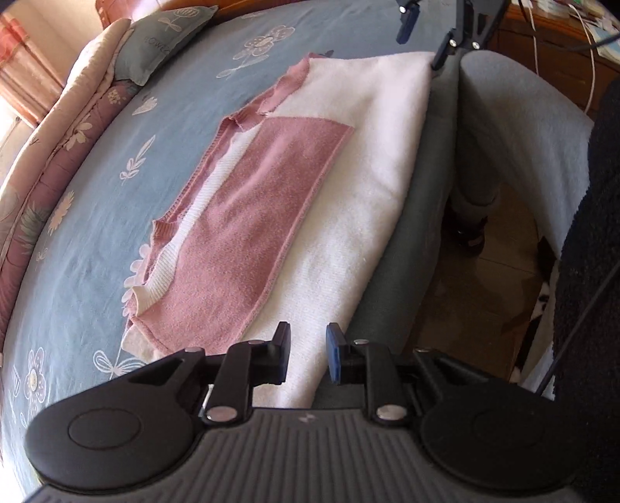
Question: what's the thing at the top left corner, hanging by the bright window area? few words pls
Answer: a patterned curtain

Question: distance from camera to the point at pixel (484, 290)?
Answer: Around 61.7 cm

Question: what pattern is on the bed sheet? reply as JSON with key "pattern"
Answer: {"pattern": "floral"}

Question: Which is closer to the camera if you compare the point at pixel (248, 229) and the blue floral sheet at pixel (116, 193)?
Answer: The point at pixel (248, 229)

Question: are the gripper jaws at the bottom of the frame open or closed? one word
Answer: open

